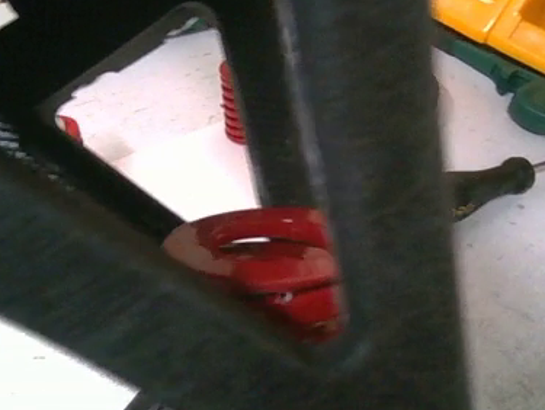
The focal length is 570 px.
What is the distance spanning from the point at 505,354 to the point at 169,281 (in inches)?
10.98

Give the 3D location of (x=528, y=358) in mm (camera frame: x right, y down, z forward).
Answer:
(131, 78, 289)

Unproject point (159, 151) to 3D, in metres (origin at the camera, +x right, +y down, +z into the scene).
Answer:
(-0.078, -0.037, 0.390)

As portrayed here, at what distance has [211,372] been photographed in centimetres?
5.6

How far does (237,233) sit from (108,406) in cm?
21.3

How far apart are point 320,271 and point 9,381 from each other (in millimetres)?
255

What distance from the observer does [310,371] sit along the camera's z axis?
2.28 inches

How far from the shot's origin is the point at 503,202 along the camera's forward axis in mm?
362

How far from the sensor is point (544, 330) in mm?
299

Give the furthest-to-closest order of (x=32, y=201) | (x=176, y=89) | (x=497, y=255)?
1. (x=176, y=89)
2. (x=497, y=255)
3. (x=32, y=201)

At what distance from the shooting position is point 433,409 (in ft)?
0.198

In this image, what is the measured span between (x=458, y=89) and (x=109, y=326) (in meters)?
0.436

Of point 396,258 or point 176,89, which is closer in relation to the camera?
point 396,258

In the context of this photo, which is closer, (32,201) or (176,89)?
(32,201)

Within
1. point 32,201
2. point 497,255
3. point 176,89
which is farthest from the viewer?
point 176,89

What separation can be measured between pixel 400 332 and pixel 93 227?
3.1 centimetres

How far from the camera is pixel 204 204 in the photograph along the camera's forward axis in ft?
1.167

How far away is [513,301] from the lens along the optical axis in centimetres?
31.2

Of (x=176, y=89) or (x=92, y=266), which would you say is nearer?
(x=92, y=266)

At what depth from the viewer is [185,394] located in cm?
5.6

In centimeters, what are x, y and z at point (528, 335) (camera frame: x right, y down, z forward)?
(13.5, 6.8, 29.8)

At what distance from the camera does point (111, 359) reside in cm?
5.4
